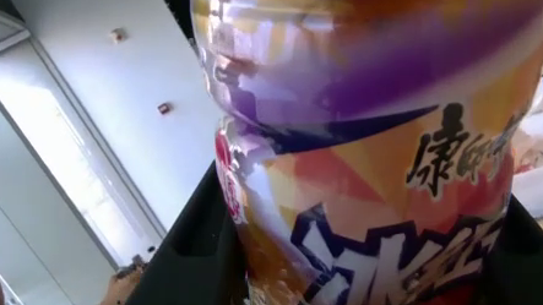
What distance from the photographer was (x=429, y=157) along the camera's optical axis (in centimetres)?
6.2

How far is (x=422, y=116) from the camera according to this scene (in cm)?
5.8

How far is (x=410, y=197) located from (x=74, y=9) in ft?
11.286

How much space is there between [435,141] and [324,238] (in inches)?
0.98

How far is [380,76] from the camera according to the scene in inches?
2.21

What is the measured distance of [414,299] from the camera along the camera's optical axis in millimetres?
74

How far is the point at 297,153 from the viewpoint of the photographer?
0.064 meters

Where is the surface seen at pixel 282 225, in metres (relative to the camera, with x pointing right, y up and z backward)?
(0.002, -0.013, -0.072)

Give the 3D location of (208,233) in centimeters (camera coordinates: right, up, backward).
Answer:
(-1.3, -1.8, -9.1)

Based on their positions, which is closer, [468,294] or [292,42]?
[292,42]

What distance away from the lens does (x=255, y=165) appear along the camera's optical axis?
0.069 metres

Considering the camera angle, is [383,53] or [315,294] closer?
[383,53]

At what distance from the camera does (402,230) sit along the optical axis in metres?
0.067

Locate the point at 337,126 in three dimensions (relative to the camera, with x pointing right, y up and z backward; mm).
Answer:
(10, 4, -60)

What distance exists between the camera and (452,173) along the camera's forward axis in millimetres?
63

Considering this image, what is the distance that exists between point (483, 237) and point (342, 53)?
0.045 metres

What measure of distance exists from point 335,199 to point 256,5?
3.2 centimetres

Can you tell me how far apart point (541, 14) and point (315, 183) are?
0.139 ft

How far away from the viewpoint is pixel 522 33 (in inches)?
2.18

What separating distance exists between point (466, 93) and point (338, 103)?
0.75 inches
